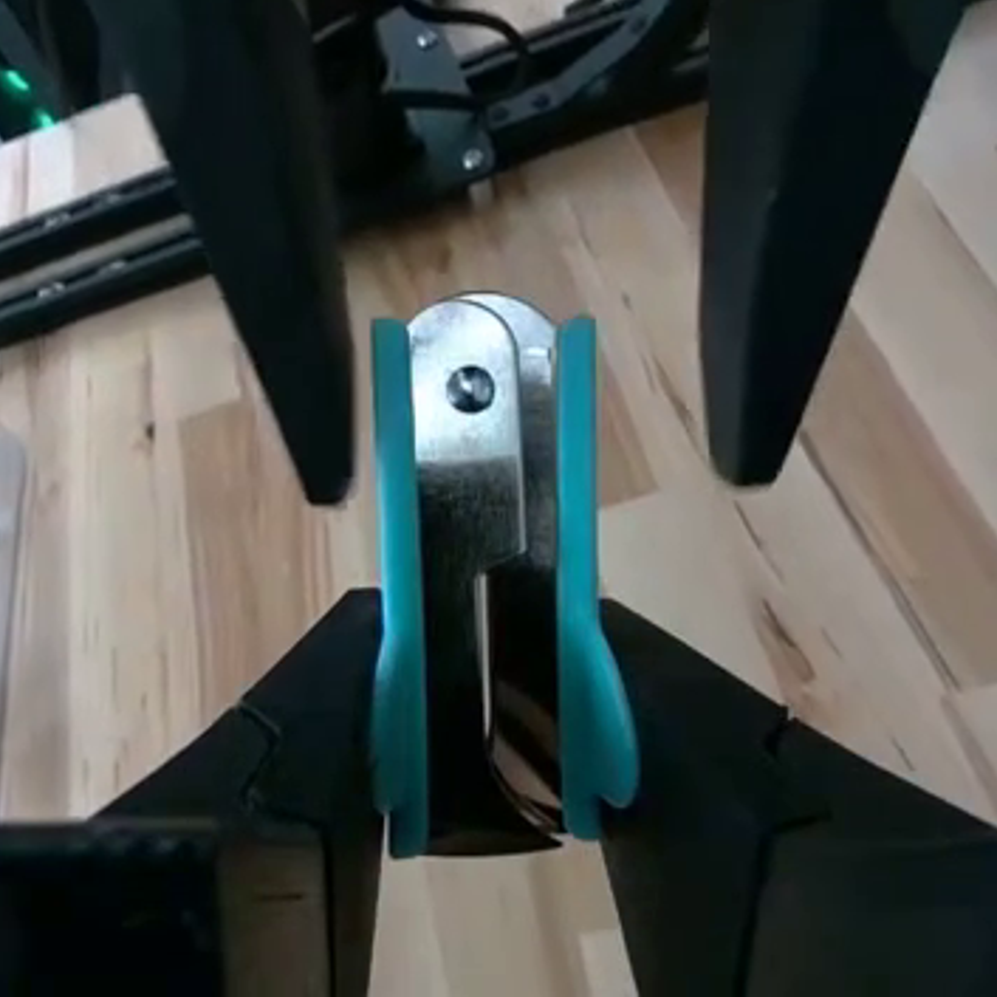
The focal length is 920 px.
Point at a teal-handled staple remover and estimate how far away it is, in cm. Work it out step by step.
Location: (501, 738)
Edge pixels: (471, 294), (511, 849)
Span in the image = √((511 − 471)² + (849 − 294)²) = 556 px
Real span ≈ 5.7 cm
Depth = focal length × real span / span in the image = 920 × 5.7 / 556 = 9.4 cm
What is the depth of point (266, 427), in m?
0.428
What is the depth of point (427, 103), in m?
0.452
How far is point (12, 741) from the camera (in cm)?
37.8
